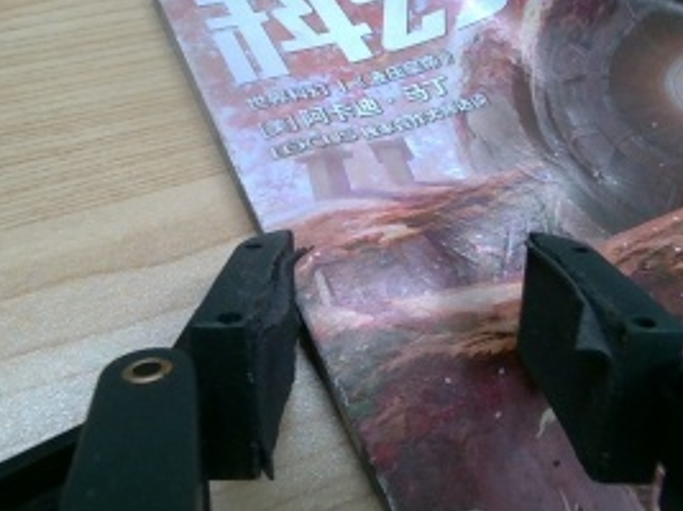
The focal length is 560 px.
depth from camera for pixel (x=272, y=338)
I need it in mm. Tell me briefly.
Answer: Looks like 81 mm.
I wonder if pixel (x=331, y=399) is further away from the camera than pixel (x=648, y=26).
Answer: no
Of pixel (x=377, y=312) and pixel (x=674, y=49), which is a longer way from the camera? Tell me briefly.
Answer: Looks like pixel (x=674, y=49).
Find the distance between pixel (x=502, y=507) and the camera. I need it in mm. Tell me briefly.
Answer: I'd estimate 92 mm.
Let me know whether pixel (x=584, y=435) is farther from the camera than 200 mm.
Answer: no
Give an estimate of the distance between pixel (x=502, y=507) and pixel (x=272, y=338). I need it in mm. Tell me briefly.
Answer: ~49 mm
